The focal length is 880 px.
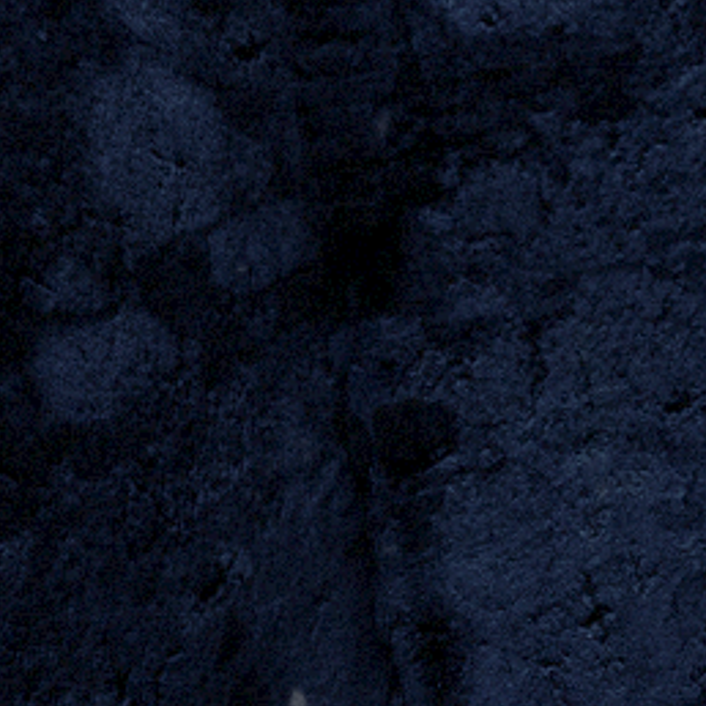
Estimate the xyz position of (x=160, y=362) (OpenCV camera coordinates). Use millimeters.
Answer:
(-312, 23, 1430)

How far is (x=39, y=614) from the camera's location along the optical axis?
1162 millimetres

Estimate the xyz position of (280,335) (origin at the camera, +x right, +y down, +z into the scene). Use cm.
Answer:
(-14, -3, 177)

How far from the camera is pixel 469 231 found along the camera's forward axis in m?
2.08

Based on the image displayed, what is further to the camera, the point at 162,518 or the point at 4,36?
the point at 162,518

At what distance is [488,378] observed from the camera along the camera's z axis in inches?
84.6

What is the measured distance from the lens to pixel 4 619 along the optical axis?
1.11 meters

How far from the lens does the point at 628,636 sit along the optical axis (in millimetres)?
2367

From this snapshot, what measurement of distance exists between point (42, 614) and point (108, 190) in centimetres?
63

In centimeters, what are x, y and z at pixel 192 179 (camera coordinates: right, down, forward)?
(-27, -29, 155)

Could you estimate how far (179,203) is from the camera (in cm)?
151

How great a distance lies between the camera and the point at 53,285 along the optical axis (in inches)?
48.7

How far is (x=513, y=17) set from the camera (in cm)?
201

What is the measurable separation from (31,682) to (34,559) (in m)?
0.16

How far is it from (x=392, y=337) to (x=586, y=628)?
0.99 meters

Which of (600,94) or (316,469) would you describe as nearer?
(316,469)

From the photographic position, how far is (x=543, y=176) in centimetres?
209

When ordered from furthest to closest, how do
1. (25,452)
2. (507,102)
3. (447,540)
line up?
(447,540) > (507,102) > (25,452)

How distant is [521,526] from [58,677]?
136 cm

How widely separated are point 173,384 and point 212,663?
19.4 inches

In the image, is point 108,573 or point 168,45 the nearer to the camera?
point 108,573

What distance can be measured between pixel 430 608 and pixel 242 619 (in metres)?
0.79

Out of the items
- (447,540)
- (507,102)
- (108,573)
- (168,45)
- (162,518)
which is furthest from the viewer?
(447,540)
